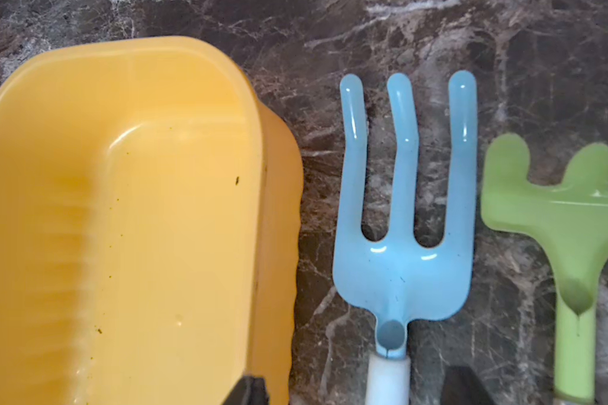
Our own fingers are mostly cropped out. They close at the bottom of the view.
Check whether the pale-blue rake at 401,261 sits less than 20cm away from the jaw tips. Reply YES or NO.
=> YES
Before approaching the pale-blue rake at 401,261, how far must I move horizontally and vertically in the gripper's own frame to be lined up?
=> 2.5cm to the right, 2.6cm down
